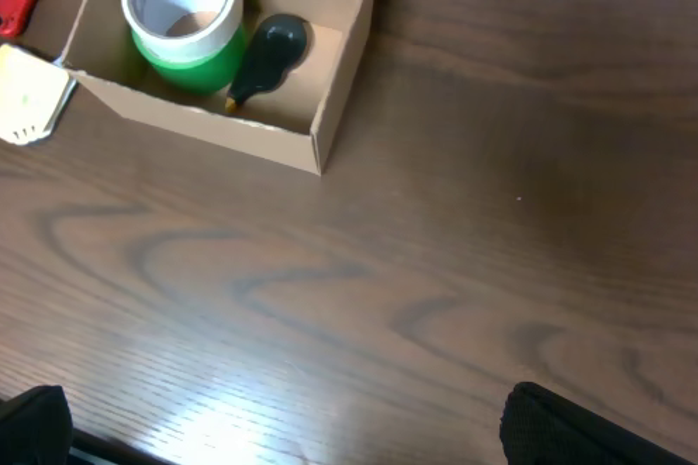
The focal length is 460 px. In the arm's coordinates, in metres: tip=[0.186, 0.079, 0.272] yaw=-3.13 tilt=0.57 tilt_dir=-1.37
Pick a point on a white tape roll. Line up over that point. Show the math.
White tape roll: at (166, 48)
Where the gripper would land: (325, 339)
Gap right in the image: about -0.103 m
Gap up in the image: about 0.197 m
Image right, in the arm's axes = (cos(yaw), sin(yaw)) = (cos(-3.13), sin(-3.13)) = (-1.000, -0.012)
Image up, in the arm's axes = (-sin(yaw), cos(yaw)) = (0.012, -1.000)
Move = gap right * image right + gap up * image up = -0.103 * (-1.000, -0.012) + 0.197 * (0.012, -1.000) = (0.105, -0.196) m
New position = tip + move = (0.186, 0.079) + (0.105, -0.196) = (0.291, -0.117) m
Distance to move = sqrt(0.105^2 + (-0.196)^2) = 0.222 m
Lined up to begin with (within 0.02 m)? 0.222 >= 0.02, so no
